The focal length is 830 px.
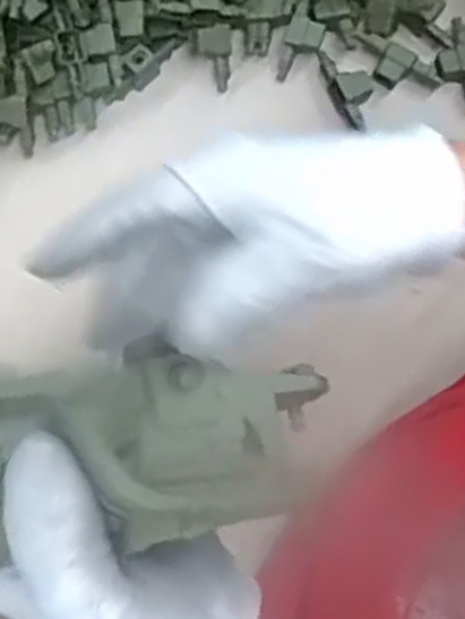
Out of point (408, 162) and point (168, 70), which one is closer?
point (408, 162)

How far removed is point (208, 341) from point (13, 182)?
0.38 metres

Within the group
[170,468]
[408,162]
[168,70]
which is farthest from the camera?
[168,70]

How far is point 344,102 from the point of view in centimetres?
59.9

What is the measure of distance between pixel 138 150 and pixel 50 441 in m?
0.40

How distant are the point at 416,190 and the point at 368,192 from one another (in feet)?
0.05

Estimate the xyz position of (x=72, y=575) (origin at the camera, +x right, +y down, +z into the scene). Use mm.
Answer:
(-46, 76, 234)

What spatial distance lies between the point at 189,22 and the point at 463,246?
0.37 meters

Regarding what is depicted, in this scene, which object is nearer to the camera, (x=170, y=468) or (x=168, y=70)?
(x=170, y=468)

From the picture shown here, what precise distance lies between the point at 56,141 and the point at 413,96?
25.9 cm

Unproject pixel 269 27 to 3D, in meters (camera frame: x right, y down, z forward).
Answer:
(0.025, -0.204, 0.608)

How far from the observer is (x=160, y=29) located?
589 millimetres

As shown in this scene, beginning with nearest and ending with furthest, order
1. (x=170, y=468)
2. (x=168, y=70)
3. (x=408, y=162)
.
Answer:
(x=170, y=468) < (x=408, y=162) < (x=168, y=70)

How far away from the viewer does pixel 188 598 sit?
27.2 centimetres

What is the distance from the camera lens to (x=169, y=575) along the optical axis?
0.27m

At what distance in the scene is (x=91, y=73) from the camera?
22.68 inches

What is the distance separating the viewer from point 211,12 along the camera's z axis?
22.88 inches

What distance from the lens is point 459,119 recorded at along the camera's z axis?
0.61m

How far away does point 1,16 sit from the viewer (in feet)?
1.83

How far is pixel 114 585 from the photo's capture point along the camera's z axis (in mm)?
248

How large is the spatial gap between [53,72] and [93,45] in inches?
1.33

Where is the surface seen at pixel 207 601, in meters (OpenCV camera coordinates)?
(-0.009, 0.097, 0.278)
